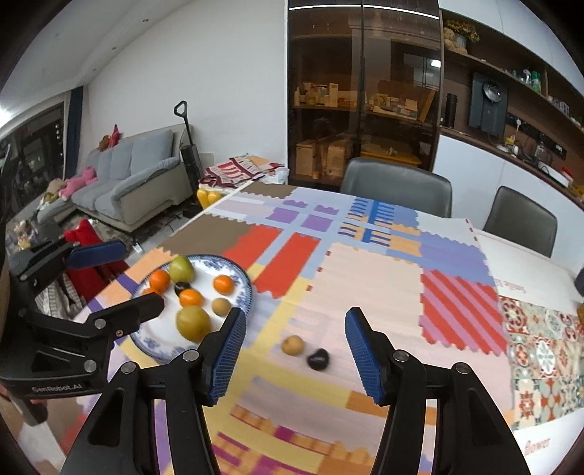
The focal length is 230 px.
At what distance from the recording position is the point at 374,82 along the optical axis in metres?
0.92

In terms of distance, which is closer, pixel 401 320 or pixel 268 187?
pixel 401 320

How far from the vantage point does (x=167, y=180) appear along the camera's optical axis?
1.75m

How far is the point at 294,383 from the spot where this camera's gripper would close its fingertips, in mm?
160

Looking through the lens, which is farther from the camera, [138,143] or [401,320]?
[138,143]

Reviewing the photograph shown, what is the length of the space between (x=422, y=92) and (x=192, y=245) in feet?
4.31

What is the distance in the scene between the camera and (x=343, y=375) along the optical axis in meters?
0.24

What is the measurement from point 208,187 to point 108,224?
1.74 m

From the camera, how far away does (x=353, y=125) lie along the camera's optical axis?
42.19 inches

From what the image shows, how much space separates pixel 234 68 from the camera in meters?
1.30

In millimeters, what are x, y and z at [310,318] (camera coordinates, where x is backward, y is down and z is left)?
(-314, 95, -22)

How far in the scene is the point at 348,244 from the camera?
454mm

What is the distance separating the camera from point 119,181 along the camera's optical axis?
204.2cm

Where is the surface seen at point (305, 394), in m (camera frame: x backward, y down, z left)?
(-0.223, 0.165, -0.012)

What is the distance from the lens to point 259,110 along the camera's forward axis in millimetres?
1468

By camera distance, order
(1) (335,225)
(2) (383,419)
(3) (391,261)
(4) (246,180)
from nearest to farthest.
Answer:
(2) (383,419) → (3) (391,261) → (1) (335,225) → (4) (246,180)

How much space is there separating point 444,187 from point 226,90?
175.2 cm

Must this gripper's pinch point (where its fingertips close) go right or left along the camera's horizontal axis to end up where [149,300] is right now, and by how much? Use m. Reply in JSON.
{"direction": "left", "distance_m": 0.088}

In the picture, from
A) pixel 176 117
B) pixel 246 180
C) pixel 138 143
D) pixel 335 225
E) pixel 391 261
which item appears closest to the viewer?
pixel 391 261

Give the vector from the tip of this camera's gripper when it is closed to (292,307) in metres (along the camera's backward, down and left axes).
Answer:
(-0.199, 0.046, 0.006)

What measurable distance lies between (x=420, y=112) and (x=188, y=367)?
1343mm

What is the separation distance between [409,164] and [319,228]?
94.5 centimetres

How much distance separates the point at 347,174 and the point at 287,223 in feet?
0.99

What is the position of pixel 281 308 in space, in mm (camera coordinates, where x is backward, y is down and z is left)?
(-327, 84, 20)

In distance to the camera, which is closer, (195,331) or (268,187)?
(195,331)

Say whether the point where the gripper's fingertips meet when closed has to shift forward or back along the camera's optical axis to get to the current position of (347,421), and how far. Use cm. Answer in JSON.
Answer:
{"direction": "forward", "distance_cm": 6.4}

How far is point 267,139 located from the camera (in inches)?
62.96
